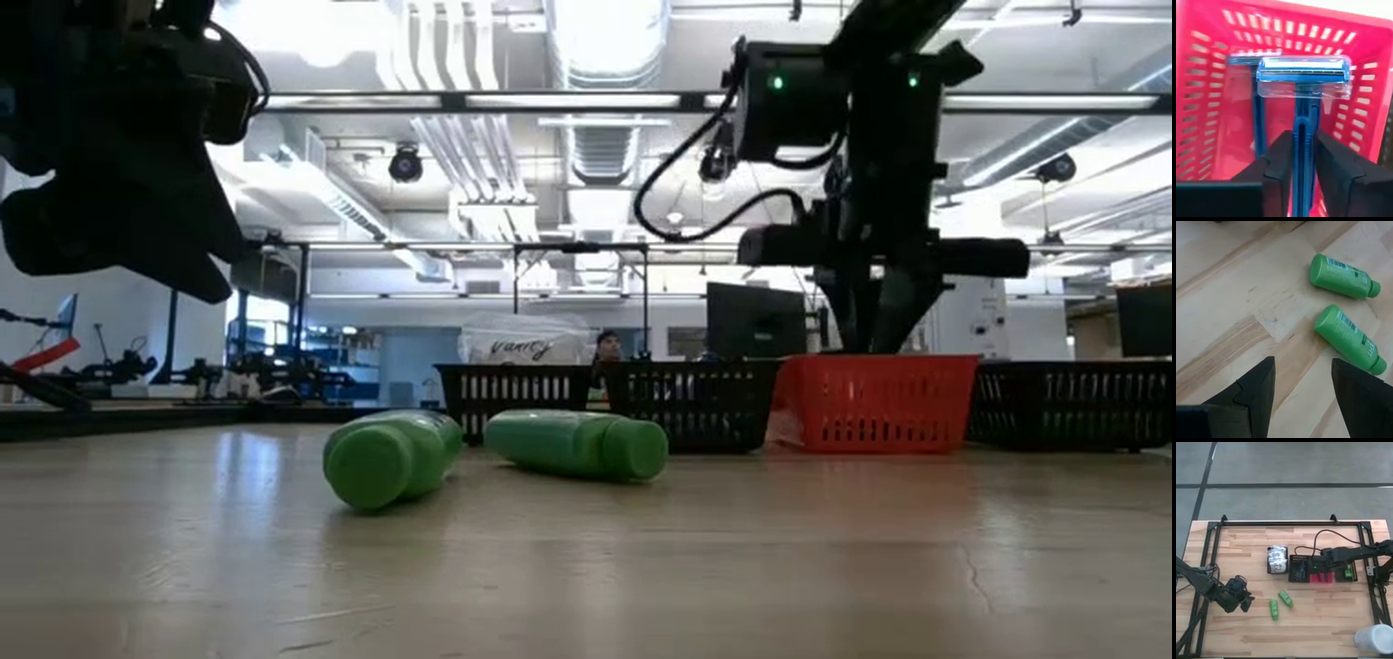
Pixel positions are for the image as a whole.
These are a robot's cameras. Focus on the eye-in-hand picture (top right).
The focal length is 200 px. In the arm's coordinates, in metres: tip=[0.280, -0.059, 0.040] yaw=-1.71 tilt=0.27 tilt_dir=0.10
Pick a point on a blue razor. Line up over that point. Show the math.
Blue razor: at (1302, 121)
Spot straight below the gripper: (1306, 141)
Error right in the picture ≈ -0.003 m
Error up in the picture ≈ 0.013 m
Picture right, in the arm's axes = (cos(yaw), sin(yaw)) = (cos(-1.71), sin(-1.71)) = (-0.139, -0.990)
Picture up, in the arm's axes = (-sin(yaw), cos(yaw)) = (0.990, -0.139)
Move = error right · picture right + error up · picture up = -0.003 · (-0.139, -0.990) + 0.013 · (0.990, -0.139) = (0.013, 0.001) m
Goal = tip + move = (0.280, -0.059) + (0.013, 0.001) = (0.293, -0.058) m
Distance to move = √(0.013² + 0.001²) = 0.013 m
Lined up before the move (within 0.02 m)? 0.013 < 0.02, so yes
